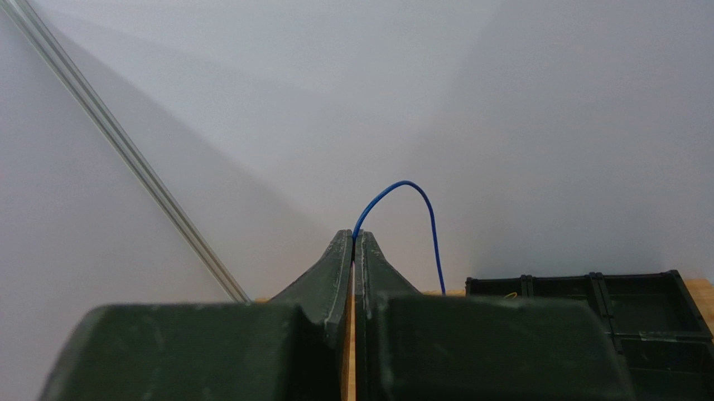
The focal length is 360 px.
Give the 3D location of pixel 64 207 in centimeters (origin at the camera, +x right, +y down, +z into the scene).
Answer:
(-61.6, 1.8, 76.3)

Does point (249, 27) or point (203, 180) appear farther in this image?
point (203, 180)

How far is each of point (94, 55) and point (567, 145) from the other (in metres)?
0.957

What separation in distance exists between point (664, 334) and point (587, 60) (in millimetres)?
435

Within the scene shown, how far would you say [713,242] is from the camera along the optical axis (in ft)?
2.073

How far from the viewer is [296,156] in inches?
30.38

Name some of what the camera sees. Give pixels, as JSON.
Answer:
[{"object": "blue cable", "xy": [429, 206]}]

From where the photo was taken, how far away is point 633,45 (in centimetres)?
50.0

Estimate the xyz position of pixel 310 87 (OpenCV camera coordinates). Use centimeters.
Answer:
(-7.8, -20.9, 67.2)

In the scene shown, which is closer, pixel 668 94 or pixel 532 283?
pixel 668 94

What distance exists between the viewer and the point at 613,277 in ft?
2.306

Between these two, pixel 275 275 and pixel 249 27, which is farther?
pixel 275 275

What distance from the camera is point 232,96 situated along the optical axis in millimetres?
729

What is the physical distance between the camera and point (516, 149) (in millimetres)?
633

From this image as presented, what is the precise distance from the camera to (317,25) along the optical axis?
1.978 ft

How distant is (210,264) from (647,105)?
1072mm

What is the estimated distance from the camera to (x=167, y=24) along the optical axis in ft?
2.215

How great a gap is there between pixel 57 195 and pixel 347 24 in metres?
0.697
